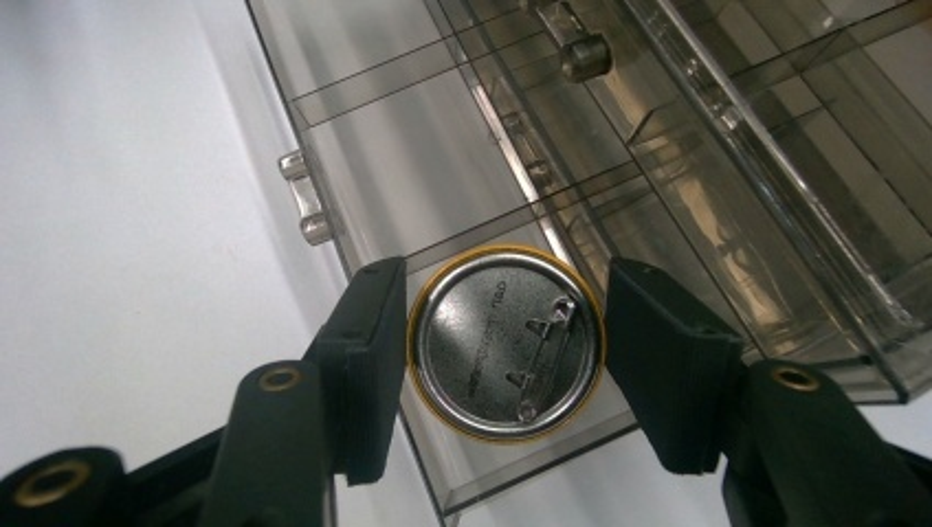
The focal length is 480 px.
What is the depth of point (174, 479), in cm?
6.0
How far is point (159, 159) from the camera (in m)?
0.209
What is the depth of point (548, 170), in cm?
19.4
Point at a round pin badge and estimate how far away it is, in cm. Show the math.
Position in the image: (506, 343)
Edges: (505, 247), (505, 440)
Span in the image = 440 - 247 = 193 px
Physical span ≈ 3.5 cm
Depth = focal length × physical span / span in the image = 480 × 3.5 / 193 = 8.7 cm
